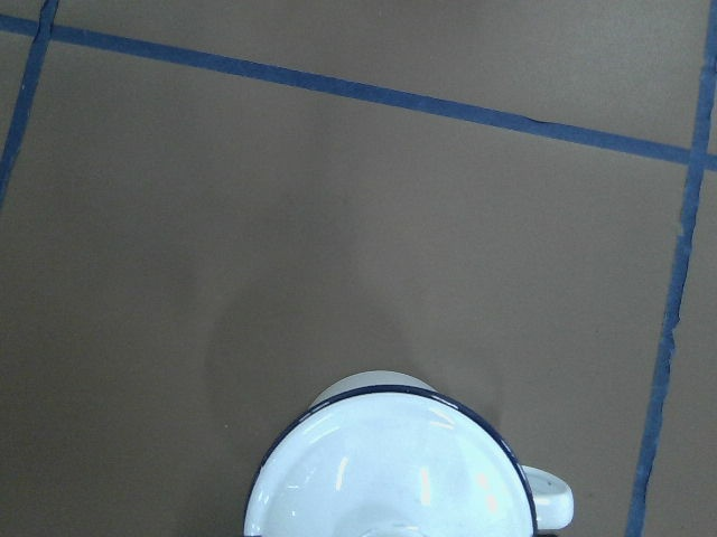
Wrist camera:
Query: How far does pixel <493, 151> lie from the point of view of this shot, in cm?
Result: 30.8
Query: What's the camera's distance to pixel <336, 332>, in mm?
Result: 303
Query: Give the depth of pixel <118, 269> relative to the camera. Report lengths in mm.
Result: 306
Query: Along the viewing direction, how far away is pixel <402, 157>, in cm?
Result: 30.8
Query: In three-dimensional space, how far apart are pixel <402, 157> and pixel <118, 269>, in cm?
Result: 18.0
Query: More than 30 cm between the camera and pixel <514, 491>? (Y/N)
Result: N
